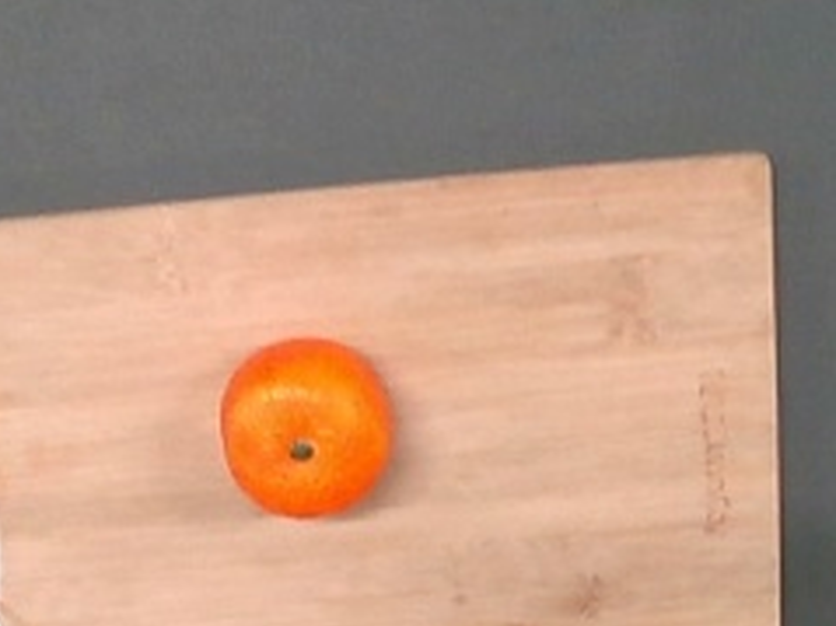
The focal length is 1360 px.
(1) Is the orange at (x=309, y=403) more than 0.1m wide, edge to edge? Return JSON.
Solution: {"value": false}
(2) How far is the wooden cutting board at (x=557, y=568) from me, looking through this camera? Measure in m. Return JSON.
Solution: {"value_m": 0.564}
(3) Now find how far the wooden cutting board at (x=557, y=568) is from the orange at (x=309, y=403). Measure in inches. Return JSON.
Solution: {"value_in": 5.4}
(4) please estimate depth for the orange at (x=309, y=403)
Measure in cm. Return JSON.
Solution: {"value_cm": 49.5}
